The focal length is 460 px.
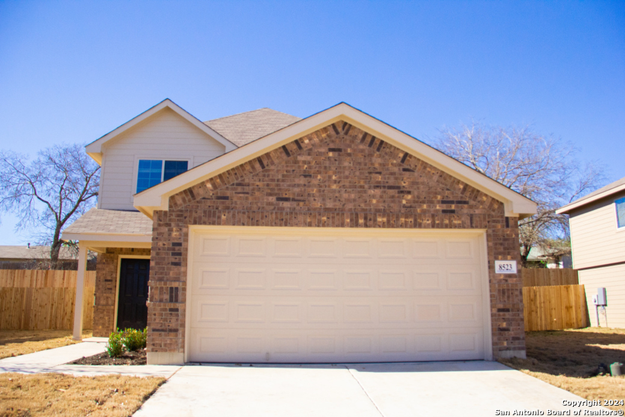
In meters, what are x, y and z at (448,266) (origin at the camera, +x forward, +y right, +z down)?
(8.97, 2.62, 1.13)

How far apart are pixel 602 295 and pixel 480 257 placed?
9437mm

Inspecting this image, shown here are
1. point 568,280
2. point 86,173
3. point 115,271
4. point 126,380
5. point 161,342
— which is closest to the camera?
point 126,380

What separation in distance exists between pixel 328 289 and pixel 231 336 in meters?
1.98

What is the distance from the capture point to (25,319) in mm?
15906

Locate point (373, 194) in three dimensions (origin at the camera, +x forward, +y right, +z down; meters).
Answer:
(8.90, 1.16, -0.27)

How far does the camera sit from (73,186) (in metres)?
31.9

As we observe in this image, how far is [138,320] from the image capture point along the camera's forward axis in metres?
12.6

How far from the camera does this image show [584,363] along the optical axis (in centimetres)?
849

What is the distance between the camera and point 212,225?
8.59 meters

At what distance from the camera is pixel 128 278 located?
12789 millimetres

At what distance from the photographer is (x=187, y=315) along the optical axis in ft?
27.5

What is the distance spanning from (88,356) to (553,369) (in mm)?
8514

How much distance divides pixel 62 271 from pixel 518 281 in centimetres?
1661

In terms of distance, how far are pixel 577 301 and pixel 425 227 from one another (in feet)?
35.3

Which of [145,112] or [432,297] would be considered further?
[145,112]

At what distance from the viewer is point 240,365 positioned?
8266 mm

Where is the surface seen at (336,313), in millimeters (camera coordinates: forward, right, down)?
(8680, 450, 1956)

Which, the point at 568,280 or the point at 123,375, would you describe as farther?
the point at 568,280

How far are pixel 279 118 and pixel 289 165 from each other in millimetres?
7954

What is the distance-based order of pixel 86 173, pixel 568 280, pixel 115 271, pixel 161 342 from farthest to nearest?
1. pixel 86 173
2. pixel 568 280
3. pixel 115 271
4. pixel 161 342

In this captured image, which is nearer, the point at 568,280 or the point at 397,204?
the point at 397,204

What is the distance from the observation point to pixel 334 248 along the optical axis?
8883mm
